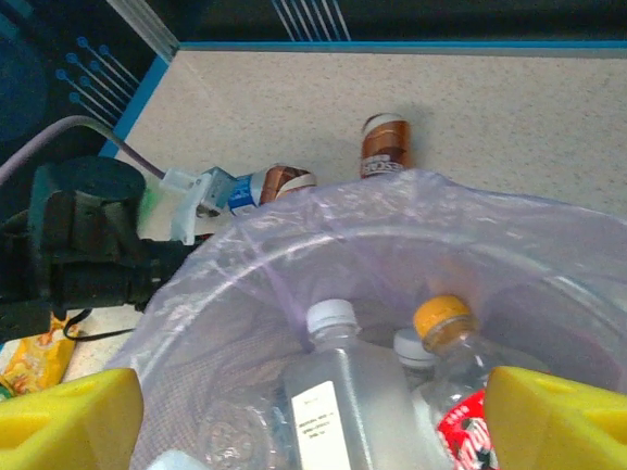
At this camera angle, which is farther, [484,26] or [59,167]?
[484,26]

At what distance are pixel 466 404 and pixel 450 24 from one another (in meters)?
0.542

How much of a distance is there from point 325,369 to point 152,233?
0.511 m

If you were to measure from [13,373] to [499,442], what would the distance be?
2.508 ft

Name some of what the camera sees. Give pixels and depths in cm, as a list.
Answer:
- white cap [333, 316]: 24.8 cm
- thin lilac bag [413, 223]: 18.6 cm
- orange cap [442, 316]: 22.9 cm

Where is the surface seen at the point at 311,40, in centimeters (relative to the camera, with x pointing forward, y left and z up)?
(70.9, 0.4, 32.6)

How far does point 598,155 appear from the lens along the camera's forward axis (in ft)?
1.466

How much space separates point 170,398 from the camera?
0.241m

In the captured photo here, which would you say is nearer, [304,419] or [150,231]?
[304,419]

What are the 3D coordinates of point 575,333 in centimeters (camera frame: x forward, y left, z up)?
(16.3, -10.0, -3.8)

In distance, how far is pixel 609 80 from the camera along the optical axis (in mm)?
474

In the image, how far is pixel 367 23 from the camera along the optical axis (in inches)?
24.73

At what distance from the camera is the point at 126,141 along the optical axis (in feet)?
2.599

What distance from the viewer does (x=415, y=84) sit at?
579 mm

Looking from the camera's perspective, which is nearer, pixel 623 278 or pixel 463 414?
pixel 623 278

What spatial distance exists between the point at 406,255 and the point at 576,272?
0.070 m

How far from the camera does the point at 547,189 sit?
0.454m

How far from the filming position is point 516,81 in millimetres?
520
